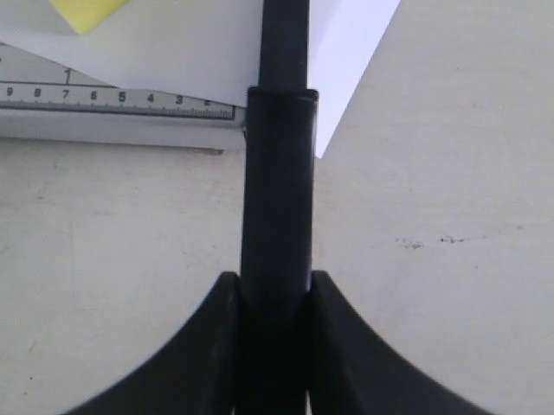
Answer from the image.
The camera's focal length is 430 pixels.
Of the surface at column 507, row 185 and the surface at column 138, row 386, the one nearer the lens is the surface at column 138, row 386.
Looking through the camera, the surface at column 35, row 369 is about 17.4 centimeters away.
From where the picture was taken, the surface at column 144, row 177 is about 18.8 centimeters away.
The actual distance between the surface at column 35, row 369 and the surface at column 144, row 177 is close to 8.8 centimeters.
